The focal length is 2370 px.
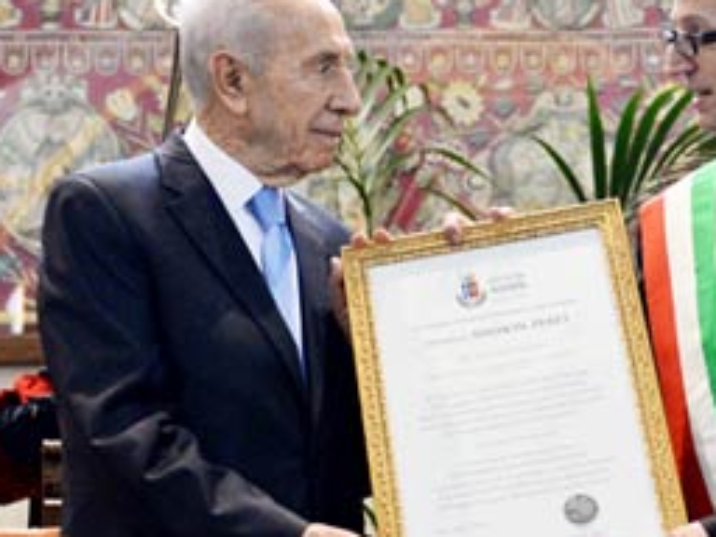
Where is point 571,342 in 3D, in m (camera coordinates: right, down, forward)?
(0.25, 0.09, 2.77)

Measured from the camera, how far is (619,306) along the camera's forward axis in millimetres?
2786

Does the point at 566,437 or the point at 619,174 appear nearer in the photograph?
the point at 566,437

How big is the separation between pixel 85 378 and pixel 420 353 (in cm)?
39

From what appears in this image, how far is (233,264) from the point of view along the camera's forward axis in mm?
2676

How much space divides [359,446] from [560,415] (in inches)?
9.4

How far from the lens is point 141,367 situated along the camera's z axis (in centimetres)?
261

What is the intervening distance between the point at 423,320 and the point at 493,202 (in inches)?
108

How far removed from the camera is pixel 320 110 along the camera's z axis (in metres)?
2.75

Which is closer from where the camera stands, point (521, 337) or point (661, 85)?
point (521, 337)

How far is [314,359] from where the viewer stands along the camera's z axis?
272 centimetres

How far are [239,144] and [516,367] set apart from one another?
16.3 inches

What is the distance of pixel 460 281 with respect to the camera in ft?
9.17

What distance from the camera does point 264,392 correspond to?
104 inches

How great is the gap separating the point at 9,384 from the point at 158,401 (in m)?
2.89

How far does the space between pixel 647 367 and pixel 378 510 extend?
0.36 metres

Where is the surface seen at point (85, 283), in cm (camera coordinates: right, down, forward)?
(-30, 2, 264)

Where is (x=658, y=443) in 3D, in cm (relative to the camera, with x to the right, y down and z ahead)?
(34, 20, 269)

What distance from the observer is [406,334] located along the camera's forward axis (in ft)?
9.00

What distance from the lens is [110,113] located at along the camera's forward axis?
554 centimetres
